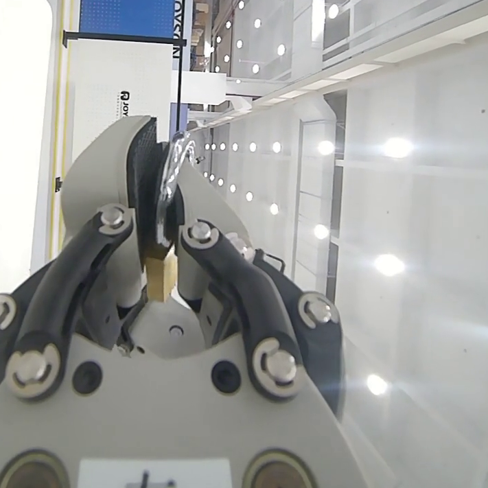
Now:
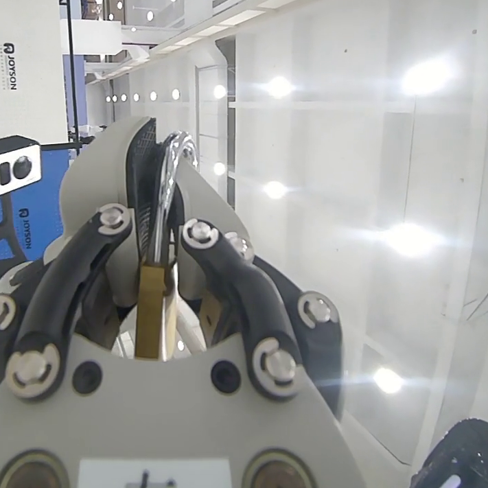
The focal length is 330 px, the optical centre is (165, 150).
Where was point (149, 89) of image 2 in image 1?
[249, 140]
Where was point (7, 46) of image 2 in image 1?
[123, 93]
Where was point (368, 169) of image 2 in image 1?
out of view
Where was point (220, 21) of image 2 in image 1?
[330, 75]
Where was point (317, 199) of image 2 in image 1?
[442, 283]
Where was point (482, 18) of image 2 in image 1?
out of view
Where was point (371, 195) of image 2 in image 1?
out of view
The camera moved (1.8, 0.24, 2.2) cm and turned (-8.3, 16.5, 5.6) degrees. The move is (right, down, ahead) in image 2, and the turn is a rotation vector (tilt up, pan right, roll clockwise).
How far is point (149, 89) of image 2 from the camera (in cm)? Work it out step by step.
Match in image 1: (249, 140)
Lens distortion: small
Without the rotation = (249, 140) rotated by (8.3, -16.5, -5.6) degrees = (149, 89)
Disparity in x = 149 - 149 = 0 px, too small to triangulate
Estimated depth ~ 1202.1 cm
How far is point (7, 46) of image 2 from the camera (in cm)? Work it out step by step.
Match in image 1: (123, 93)
Lens distortion: small
Without the rotation = (123, 93) rotated by (8.3, -16.5, -5.6) degrees = (7, 44)
Disparity in y = 44 - 46 = -2 px, too small to triangulate
Estimated depth ~ 287.4 cm
